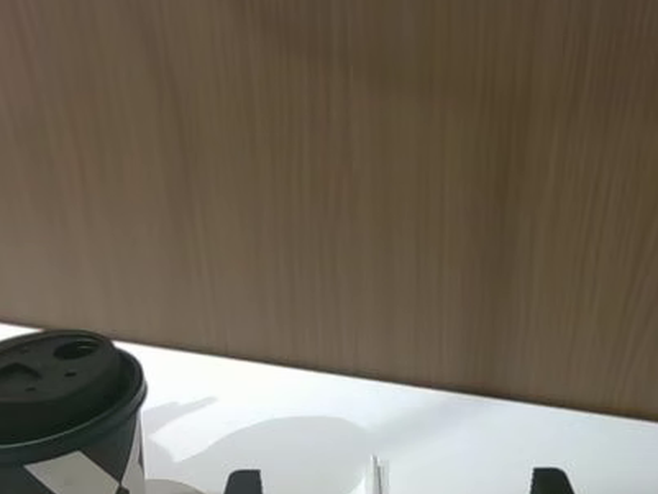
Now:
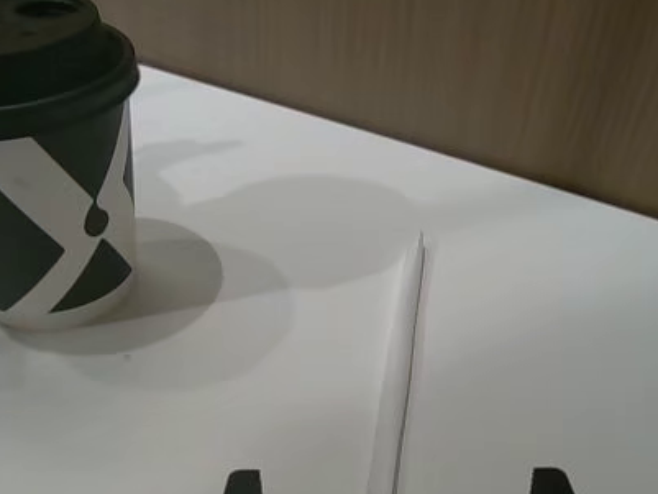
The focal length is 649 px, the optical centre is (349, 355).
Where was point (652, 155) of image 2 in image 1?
[542, 361]
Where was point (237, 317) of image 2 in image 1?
out of view
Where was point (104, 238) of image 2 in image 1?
out of view
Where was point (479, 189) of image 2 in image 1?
[415, 406]
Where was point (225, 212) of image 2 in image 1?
[212, 462]
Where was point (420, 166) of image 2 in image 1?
[364, 394]
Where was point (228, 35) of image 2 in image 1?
[192, 312]
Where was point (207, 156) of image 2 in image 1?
[188, 415]
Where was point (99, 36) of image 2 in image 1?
[117, 364]
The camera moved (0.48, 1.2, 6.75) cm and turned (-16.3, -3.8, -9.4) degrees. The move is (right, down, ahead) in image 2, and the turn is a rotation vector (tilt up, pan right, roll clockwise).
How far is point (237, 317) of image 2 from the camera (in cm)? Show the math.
Match in image 1: out of view, so can't triangulate
Depth by eye ≈ 25.9 cm
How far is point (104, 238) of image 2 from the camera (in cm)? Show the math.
Match in image 1: out of view, so can't triangulate
Depth by eye ≈ 23.0 cm
